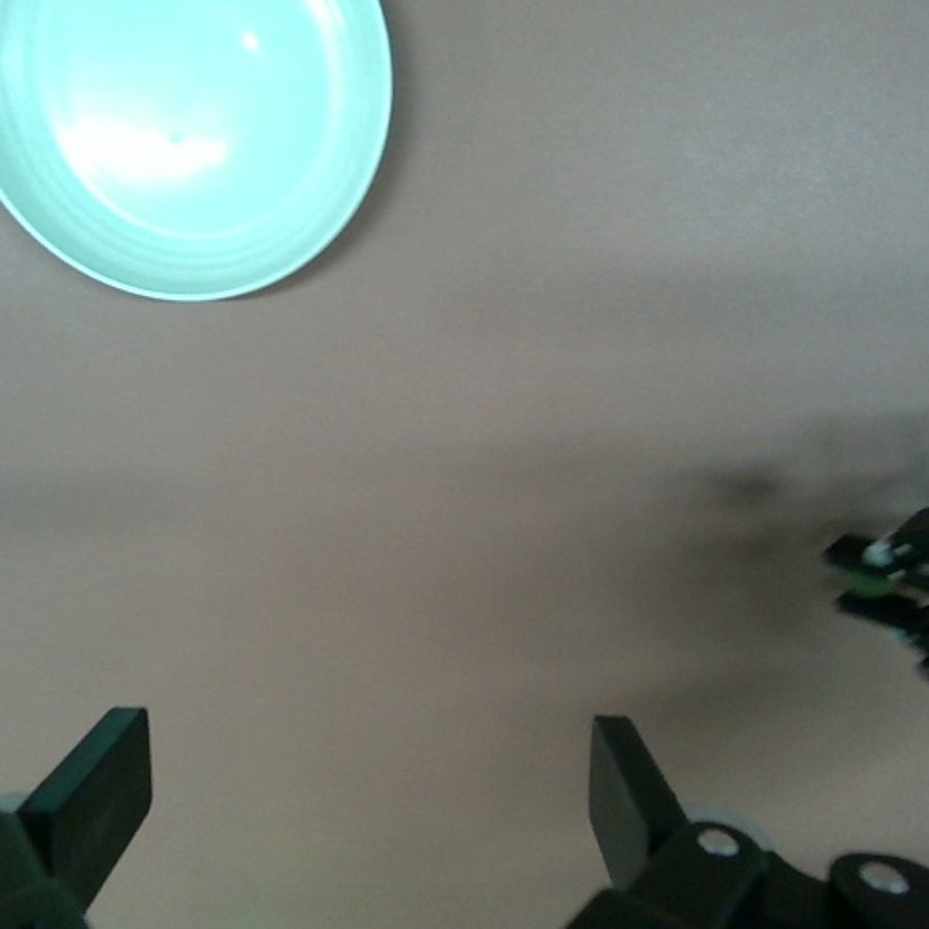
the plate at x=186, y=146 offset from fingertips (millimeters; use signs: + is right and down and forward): -104, -204, 221
